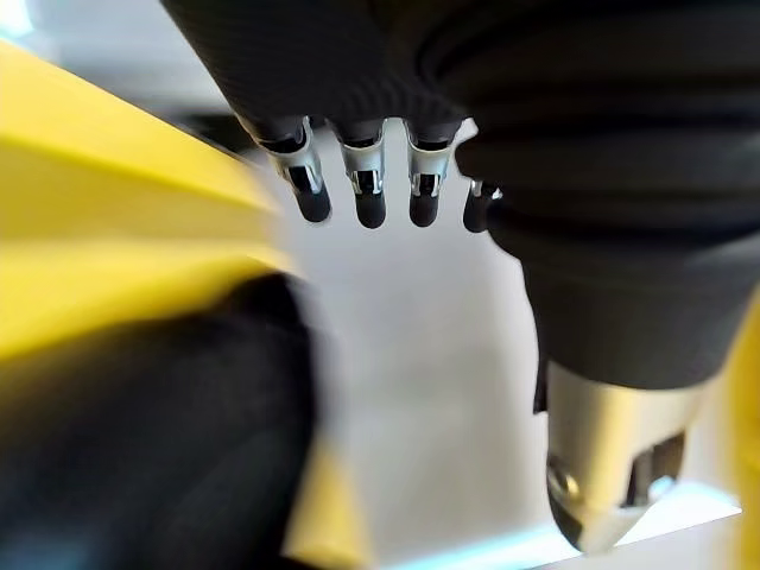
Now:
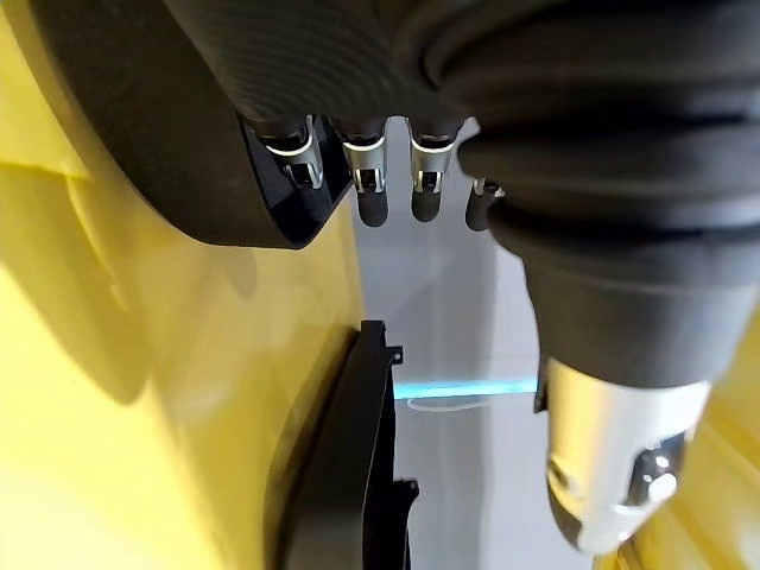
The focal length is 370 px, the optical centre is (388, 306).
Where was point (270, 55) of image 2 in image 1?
on the gripper
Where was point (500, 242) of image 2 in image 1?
on the gripper
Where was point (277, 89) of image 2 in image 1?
on the gripper
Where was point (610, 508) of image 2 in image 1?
on the gripper
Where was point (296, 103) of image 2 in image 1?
on the gripper
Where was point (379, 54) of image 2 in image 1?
on the gripper
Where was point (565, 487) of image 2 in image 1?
on the gripper
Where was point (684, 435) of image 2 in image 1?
on the gripper
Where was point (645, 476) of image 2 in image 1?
on the gripper
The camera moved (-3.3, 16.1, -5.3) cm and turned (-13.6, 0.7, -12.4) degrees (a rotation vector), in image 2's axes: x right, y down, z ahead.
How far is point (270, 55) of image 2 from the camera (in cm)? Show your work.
Same point in image 1: it moves with the camera, so can't triangulate
Depth by eye ≈ 6.4 cm
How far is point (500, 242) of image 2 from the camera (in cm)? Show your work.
Same point in image 1: it moves with the camera, so can't triangulate
Depth by eye ≈ 6.6 cm
